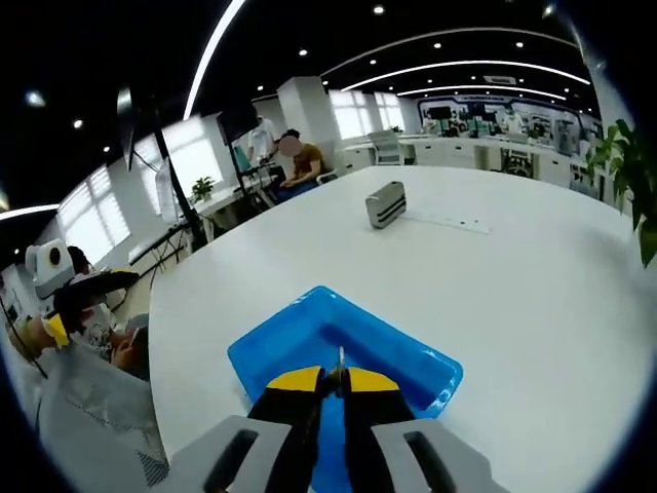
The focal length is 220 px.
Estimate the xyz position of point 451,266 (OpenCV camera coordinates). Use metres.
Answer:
(0.171, 0.006, 0.276)

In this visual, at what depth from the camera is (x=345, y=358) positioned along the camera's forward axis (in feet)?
0.653

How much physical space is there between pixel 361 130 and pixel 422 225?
5838mm

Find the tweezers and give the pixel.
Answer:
[342,361]

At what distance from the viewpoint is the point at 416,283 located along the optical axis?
268 mm

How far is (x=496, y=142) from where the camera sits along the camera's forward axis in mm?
1722

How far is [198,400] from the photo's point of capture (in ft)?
0.592

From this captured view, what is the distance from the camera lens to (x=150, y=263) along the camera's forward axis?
3.062 m

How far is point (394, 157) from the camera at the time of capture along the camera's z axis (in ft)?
8.123

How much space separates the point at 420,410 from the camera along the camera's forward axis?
135 millimetres

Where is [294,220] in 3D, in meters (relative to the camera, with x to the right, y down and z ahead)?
(-0.106, -0.120, 0.602)

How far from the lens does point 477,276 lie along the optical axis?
243 millimetres

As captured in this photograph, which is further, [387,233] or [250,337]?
[387,233]

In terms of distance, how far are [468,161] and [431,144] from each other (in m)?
0.474

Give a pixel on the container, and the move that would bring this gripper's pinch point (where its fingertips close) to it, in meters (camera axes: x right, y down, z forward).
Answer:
[309,329], offset (-0.028, 0.012, 0.105)

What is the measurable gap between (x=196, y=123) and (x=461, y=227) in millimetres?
4636

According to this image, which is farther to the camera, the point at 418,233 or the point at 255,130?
the point at 255,130

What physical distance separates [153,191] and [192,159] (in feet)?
3.147

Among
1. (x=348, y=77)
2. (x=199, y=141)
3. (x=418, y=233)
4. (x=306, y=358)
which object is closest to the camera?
(x=306, y=358)
